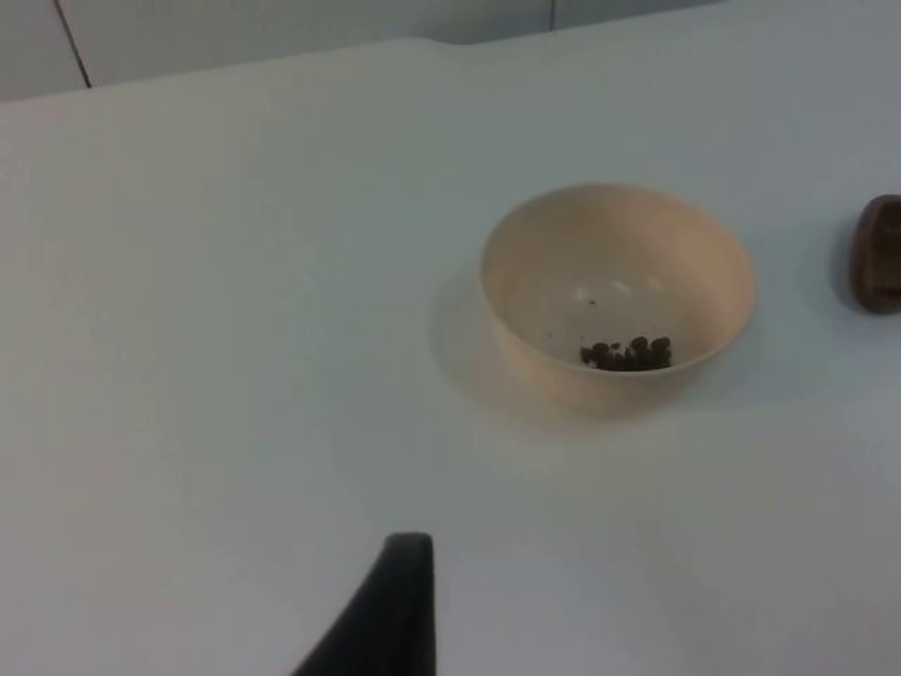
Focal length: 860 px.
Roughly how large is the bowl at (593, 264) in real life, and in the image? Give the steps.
Real size ≈ 14.4 cm
Edges: (493, 328), (745, 256)
Size in pixels = √((745 - 493)² + (328 - 256)²) = 262 px
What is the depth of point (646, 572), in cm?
42.2
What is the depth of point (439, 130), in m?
0.659
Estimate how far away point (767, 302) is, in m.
0.539
